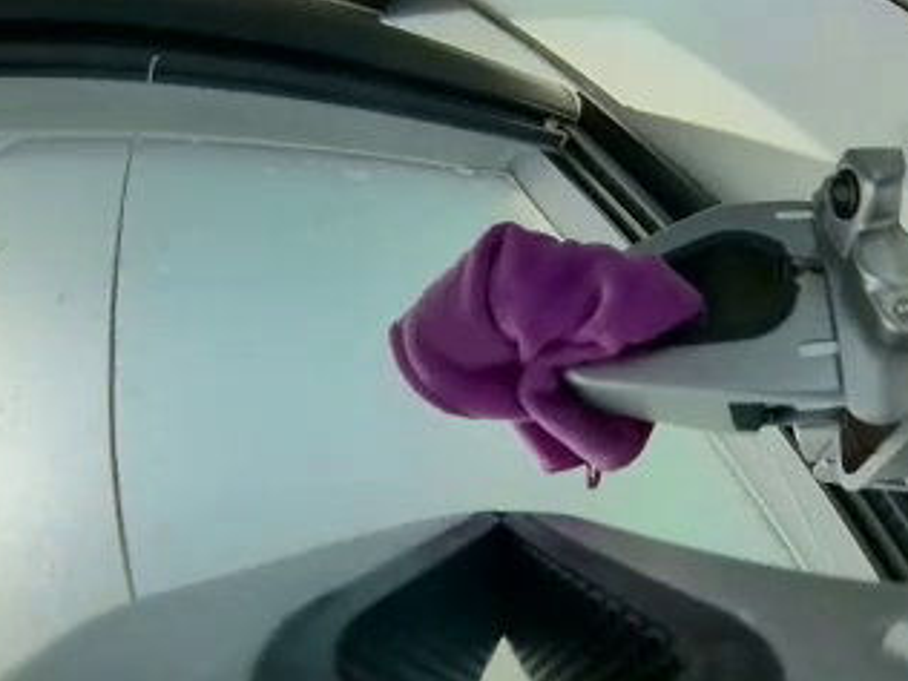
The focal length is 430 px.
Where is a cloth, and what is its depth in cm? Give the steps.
Pixel: (535, 340)
Edges: (501, 420), (588, 246)
Apparent size = sqrt((588 - 501)^2 + (420 - 246)^2) = 195 px
Physical size ≈ 7.3 cm
Depth = focal length * physical size / apparent size = 430 * 7.3 / 195 = 16.1 cm
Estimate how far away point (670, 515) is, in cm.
26.4
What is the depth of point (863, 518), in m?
0.240
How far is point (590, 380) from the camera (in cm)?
15.2
